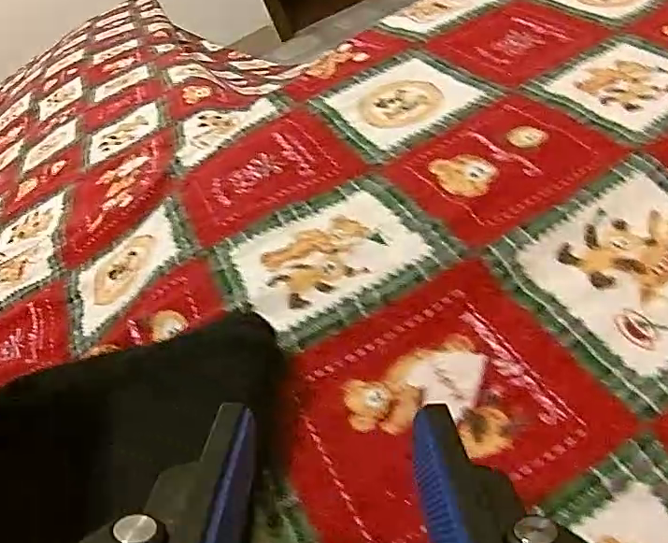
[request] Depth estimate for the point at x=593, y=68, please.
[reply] Maybe 29.4 cm.
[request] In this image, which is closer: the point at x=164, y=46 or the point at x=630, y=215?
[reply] The point at x=630, y=215 is closer to the camera.
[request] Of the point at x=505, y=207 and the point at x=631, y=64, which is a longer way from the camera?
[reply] The point at x=631, y=64 sits farther back.
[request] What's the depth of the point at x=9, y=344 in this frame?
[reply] Roughly 32.0 cm from the viewpoint.
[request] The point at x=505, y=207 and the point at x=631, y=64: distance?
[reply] Roughly 14.5 cm.
